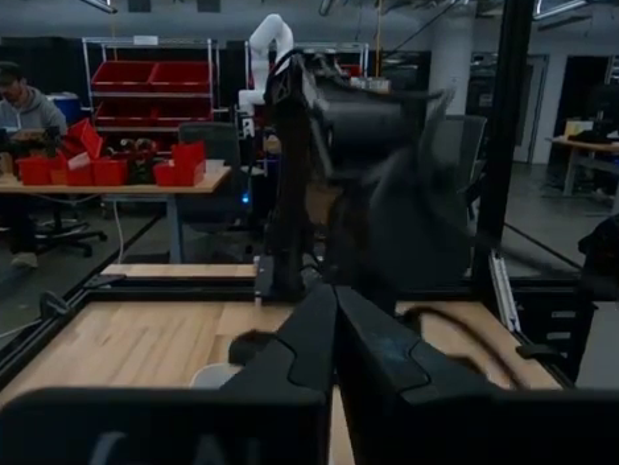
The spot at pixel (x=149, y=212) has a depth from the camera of 427 centimeters.
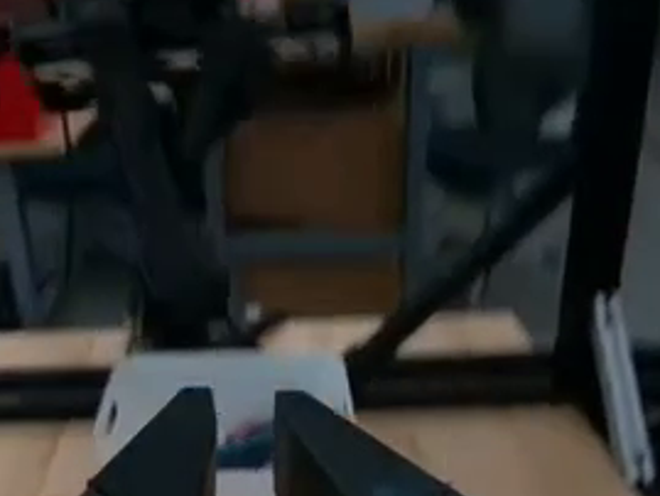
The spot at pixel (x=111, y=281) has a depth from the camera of 283 centimeters.
